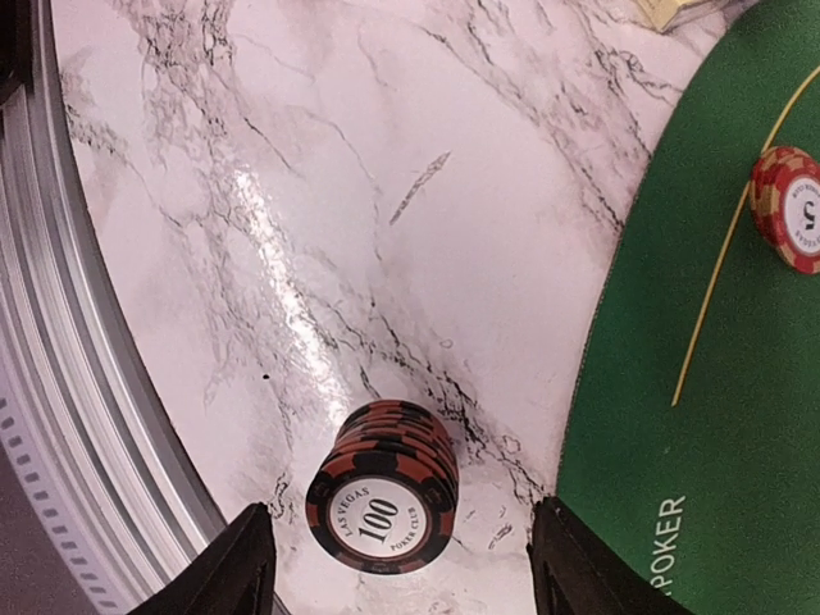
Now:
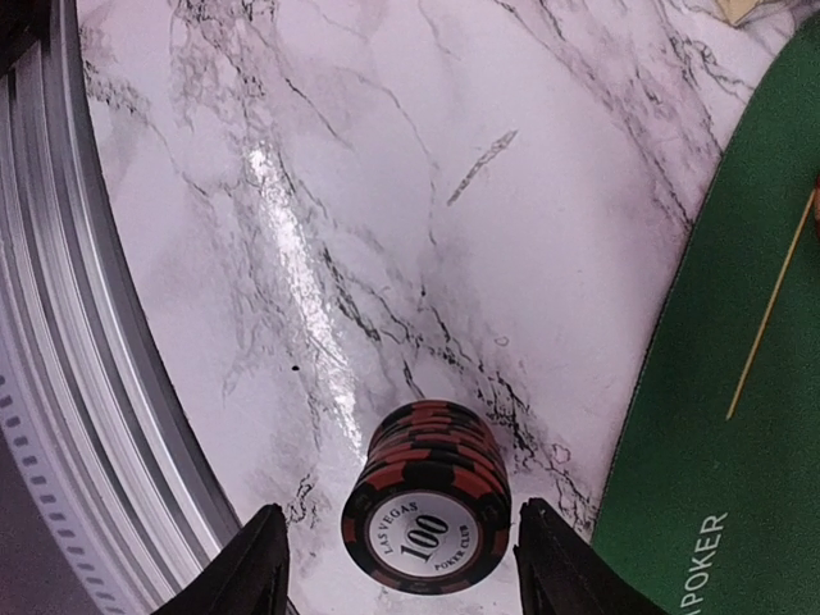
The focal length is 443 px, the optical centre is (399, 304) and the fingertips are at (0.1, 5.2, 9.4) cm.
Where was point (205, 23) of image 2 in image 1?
[172, 69]
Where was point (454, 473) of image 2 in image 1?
[397, 460]
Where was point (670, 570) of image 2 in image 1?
[633, 553]
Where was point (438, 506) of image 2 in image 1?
[387, 490]
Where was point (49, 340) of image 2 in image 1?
[47, 365]
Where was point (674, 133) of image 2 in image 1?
[601, 142]
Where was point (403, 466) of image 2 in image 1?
[353, 455]
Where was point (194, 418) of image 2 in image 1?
[180, 427]
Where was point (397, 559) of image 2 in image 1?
[357, 541]
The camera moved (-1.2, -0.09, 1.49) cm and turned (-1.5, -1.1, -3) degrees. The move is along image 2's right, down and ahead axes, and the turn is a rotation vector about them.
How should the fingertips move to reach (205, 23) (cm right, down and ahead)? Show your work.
Same point in image 1: (172, 69)
Lens distortion: too large to triangulate
Depth by eye ≈ 12.2 cm
Right of the camera ≈ -6.7 cm
Down from the camera ≈ -9.7 cm
From the fingertips = (right, down, depth) − fingertips = (-6.7, -9.7, 12.2) − (0.1, 5.2, 9.4) = (-6.8, -14.9, 2.8) cm
Is that point where the fingertips would close? no
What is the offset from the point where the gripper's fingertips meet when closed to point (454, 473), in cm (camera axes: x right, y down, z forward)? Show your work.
Same point in image 1: (397, 460)
Lens distortion: small
Corrected for the turn = (397, 460) rotated by (1.5, 1.1, 3) degrees = (398, 447)
Shift in x = 398 − 454 = -56 px
Pixels from centre = 398 − 399 = -1 px
Depth = (focal length × move right − pixels from centre × move ahead) ÷ shift = (443 × (-1.2) − (-1) × 1.49) ÷ (-56) = (-531.6 − (-1.49)) ÷ (-56) = -530.11 ÷ (-56) = 9.5 cm
Right of the camera ≈ 1.2 cm
Down from the camera ≈ 3.8 cm
From the fingertips = (right, down, depth) − fingertips = (1.2, 3.8, 9.5) − (0.1, 5.2, 9.4) = (1.1, -1.4, 0.1) cm
Is that point where the fingertips would close? maybe
